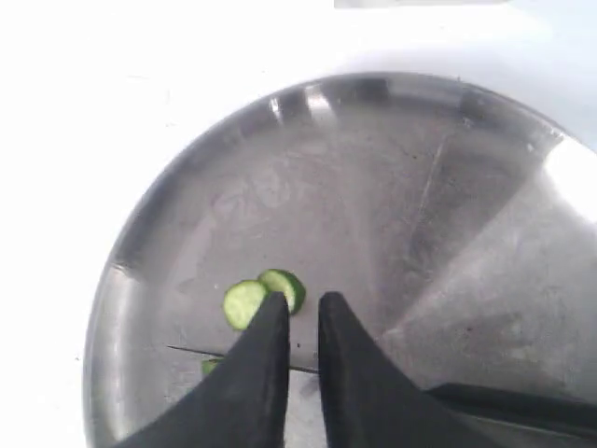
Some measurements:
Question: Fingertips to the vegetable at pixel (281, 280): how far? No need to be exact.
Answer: 0.09 m

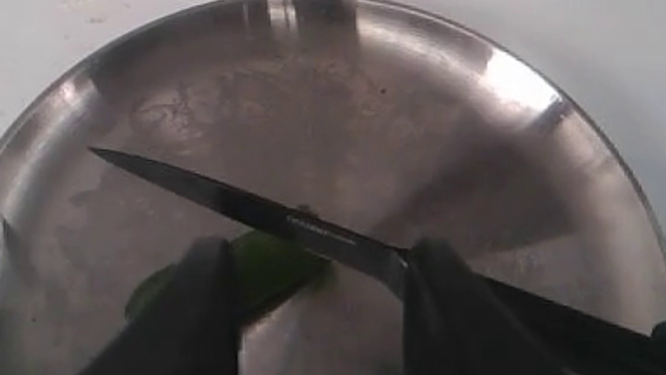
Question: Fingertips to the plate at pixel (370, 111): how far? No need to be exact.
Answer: 0.25 m

